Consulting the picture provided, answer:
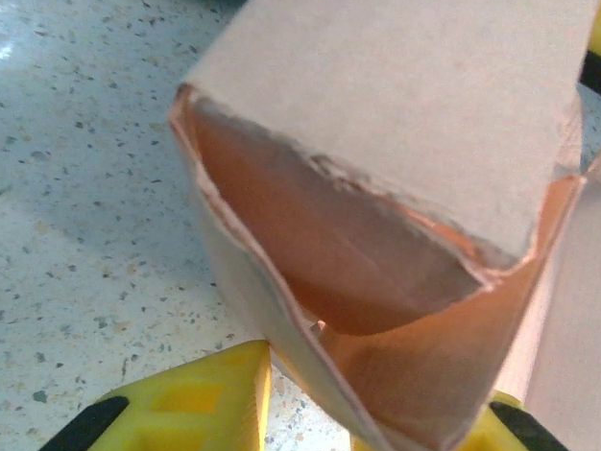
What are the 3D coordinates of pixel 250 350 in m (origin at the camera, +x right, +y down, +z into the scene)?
(-0.011, 0.028, 0.083)

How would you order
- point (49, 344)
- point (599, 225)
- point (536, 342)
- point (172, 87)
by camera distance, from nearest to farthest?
point (49, 344), point (172, 87), point (536, 342), point (599, 225)

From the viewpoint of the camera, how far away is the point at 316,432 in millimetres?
139

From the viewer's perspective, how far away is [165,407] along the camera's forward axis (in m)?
0.065

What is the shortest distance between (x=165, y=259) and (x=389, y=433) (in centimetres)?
10.3

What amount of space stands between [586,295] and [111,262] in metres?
0.219

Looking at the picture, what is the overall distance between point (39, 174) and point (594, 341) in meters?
0.254

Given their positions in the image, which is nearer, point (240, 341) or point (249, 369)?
point (249, 369)

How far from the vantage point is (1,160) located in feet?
0.412

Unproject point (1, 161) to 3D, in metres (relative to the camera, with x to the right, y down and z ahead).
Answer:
(-0.101, -0.022, 0.126)

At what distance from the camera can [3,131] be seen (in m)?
0.127

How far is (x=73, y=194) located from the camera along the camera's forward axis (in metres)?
0.130

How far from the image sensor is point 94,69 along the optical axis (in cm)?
14.0

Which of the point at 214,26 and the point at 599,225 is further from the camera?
the point at 599,225

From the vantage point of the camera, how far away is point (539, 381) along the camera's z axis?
0.561ft

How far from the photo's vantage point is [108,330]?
4.94 inches

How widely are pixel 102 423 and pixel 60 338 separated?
0.264 feet

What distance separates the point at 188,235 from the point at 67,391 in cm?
6.3

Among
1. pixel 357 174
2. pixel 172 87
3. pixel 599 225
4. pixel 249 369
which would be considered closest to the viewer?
pixel 357 174

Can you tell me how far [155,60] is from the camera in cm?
14.7

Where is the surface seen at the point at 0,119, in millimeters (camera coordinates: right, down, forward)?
(-103, -37, 128)

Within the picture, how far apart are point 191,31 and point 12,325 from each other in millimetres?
127

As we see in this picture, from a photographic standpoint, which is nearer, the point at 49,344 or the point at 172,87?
the point at 49,344
